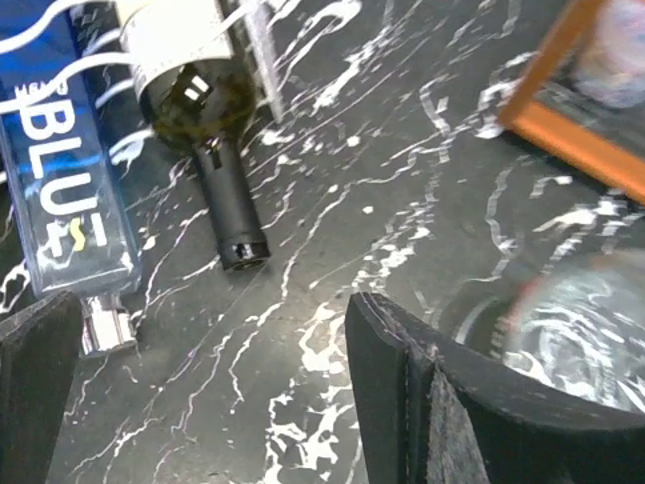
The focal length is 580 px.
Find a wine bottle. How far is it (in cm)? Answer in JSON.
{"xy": [195, 87], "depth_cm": 34.1}
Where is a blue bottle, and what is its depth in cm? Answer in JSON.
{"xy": [72, 224], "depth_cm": 32.4}
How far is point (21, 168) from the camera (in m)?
0.330
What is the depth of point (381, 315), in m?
0.122
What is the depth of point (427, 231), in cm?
37.2
